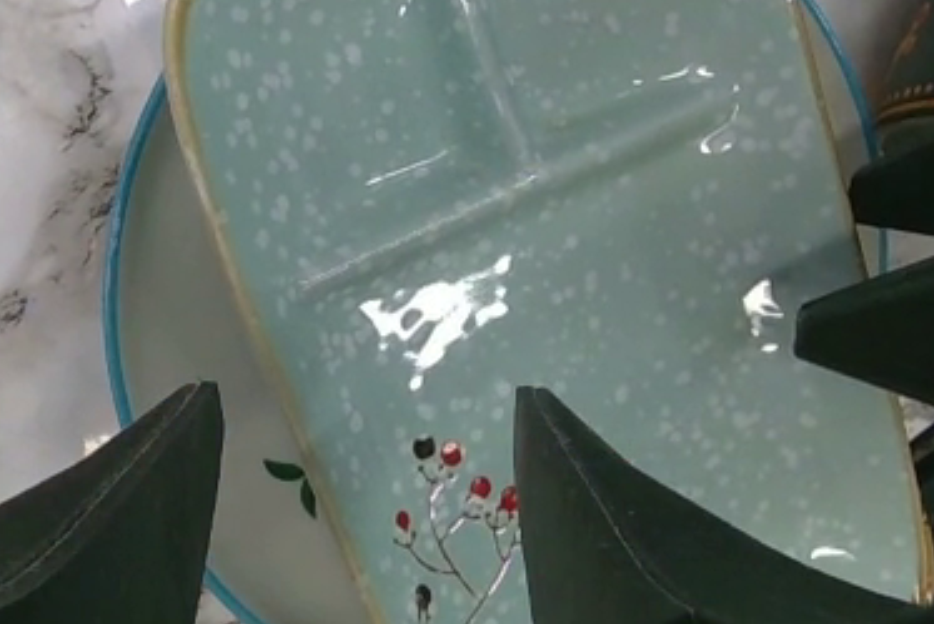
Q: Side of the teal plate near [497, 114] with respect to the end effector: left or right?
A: right
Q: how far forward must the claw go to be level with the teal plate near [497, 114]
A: 7.8 centimetres
